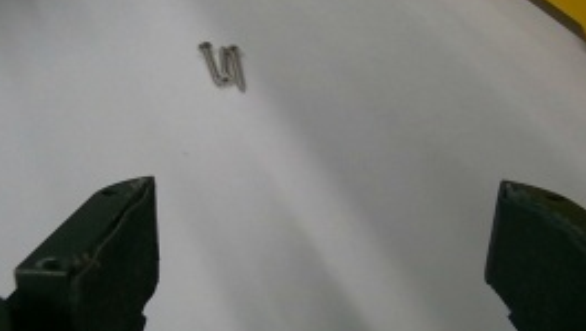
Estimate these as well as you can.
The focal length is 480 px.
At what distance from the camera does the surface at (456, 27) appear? 227 mm
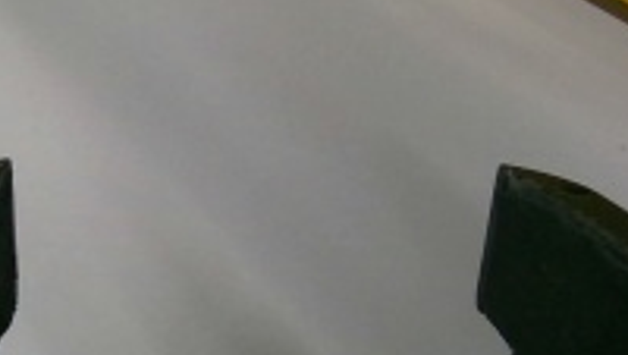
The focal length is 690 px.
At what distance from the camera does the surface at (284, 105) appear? 189 mm
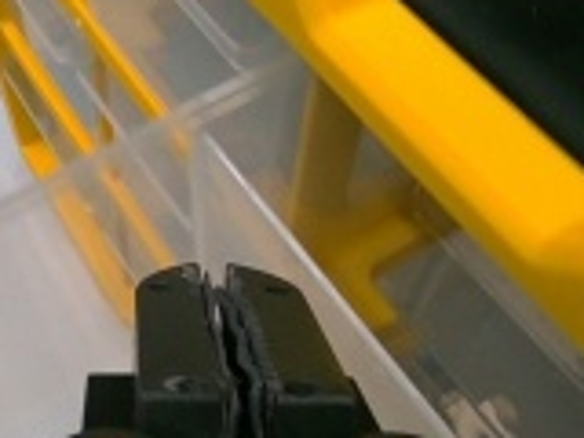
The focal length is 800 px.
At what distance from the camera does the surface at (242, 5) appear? 158 mm
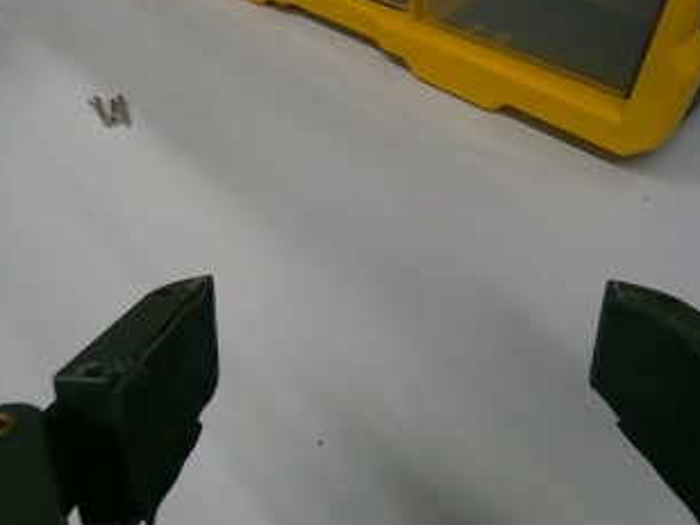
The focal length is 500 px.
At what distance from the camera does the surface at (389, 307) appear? 185 mm
